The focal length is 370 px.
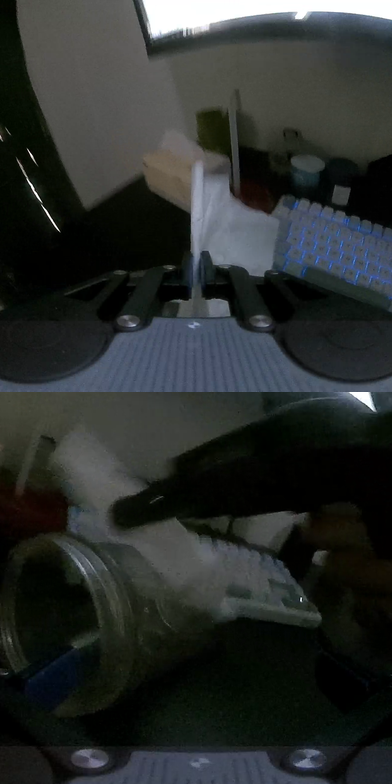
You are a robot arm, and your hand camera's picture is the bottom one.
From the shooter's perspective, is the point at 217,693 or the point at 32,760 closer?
the point at 32,760

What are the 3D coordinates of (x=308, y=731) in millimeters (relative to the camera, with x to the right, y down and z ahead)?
(87, 113, 272)

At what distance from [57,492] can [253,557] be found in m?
0.27

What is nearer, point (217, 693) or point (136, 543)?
point (136, 543)

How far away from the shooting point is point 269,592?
0.45m

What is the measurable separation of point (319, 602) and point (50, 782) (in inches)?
21.38

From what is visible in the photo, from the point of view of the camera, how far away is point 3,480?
1.499ft

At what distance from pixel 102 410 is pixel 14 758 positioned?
1.843 feet

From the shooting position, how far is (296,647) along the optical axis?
393 millimetres

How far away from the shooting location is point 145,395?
1.731 ft

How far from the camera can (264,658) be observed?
35.0 cm

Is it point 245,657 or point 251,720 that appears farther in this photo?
point 245,657

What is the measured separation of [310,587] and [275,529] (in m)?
0.14

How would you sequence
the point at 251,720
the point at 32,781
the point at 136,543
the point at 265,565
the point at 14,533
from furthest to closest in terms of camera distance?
the point at 265,565 > the point at 14,533 > the point at 251,720 > the point at 136,543 > the point at 32,781

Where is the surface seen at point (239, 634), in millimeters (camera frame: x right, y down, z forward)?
(42, 46, 367)

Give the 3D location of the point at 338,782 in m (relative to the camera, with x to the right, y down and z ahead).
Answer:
(0.023, 0.032, 0.052)

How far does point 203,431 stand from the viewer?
0.59 meters

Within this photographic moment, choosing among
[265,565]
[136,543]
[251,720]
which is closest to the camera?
[136,543]

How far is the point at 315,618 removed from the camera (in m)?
0.46

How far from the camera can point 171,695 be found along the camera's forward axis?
0.830 ft

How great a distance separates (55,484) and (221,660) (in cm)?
29.3

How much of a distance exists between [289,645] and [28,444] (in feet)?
1.52

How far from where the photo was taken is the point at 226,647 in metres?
0.34
